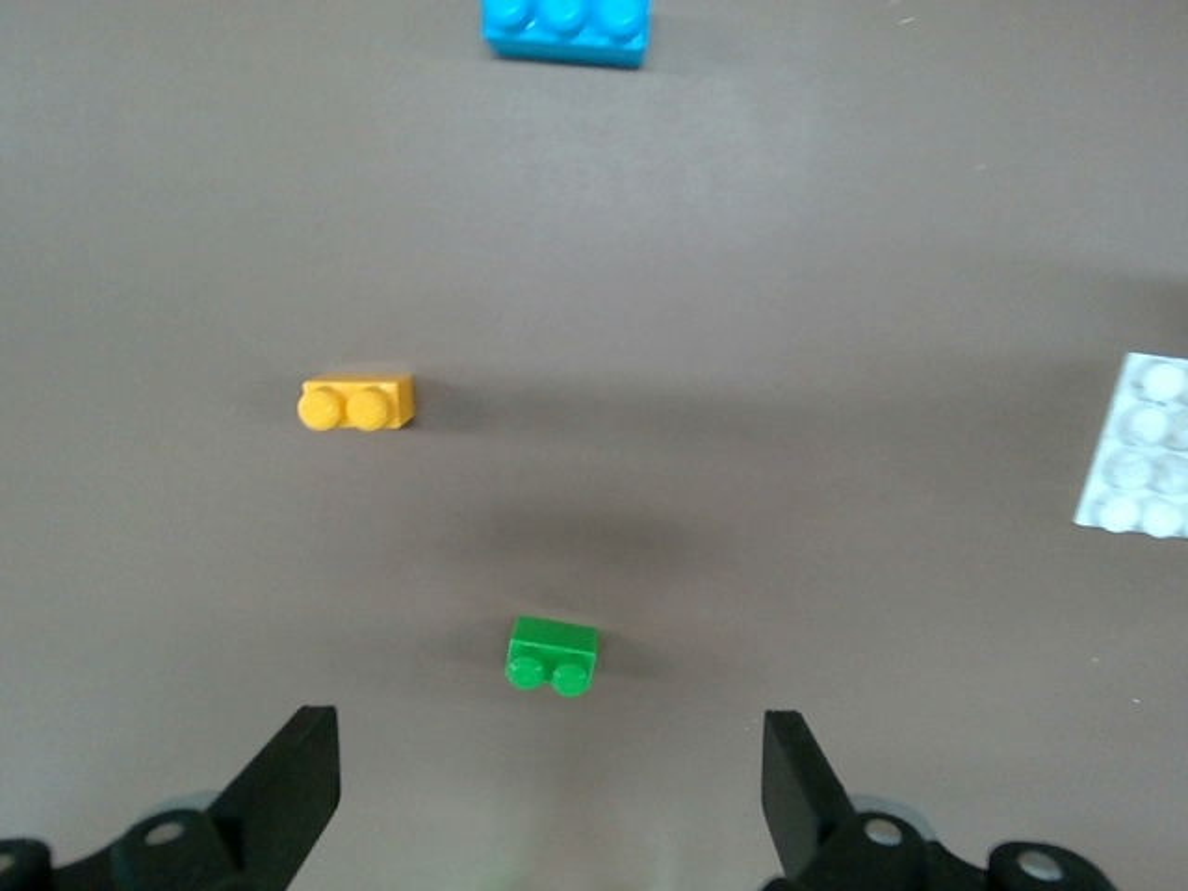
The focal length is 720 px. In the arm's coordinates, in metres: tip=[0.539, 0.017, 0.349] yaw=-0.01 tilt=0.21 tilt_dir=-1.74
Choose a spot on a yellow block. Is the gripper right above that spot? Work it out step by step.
Yellow block: at (357, 403)
Going straight down, the gripper lands at: (601, 392)
Gap right in the image ≈ -0.155 m
Gap up in the image ≈ 0.006 m
Image right, in the arm's axes = (cos(yaw), sin(yaw)) = (cos(-0.01), sin(-0.01)) = (1.000, -0.010)
Image up, in the arm's axes = (-sin(yaw), cos(yaw)) = (0.010, 1.000)
Move = gap right * image right + gap up * image up = -0.155 * (1.000, -0.010) + 0.006 * (0.010, 1.000) = (-0.155, 0.008) m
Target = tip + move = (0.539, 0.017) + (-0.155, 0.008) = (0.384, 0.025) m
Length of the move = sqrt((-0.155)^2 + 0.008^2) = 0.155 m
Lined up (within 0.02 m)? 0.155 >= 0.02, so no
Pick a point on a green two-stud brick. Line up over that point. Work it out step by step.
Green two-stud brick: at (554, 654)
Going straight down, the gripper lands at: (601, 392)
Gap right in the image ≈ -0.037 m
Gap up in the image ≈ -0.182 m
Image right, in the arm's axes = (cos(yaw), sin(yaw)) = (cos(-0.01), sin(-0.01)) = (1.000, -0.010)
Image up, in the arm's axes = (-sin(yaw), cos(yaw)) = (0.010, 1.000)
Move = gap right * image right + gap up * image up = -0.037 * (1.000, -0.010) + (-0.182) * (0.010, 1.000) = (-0.039, -0.182) m
Target = tip + move = (0.539, 0.017) + (-0.039, -0.182) = (0.500, -0.165) m
Length of the move = sqrt((-0.039)^2 + (-0.182)^2) = 0.186 m
Already lined up (within 0.02 m)? 0.186 >= 0.02, so no
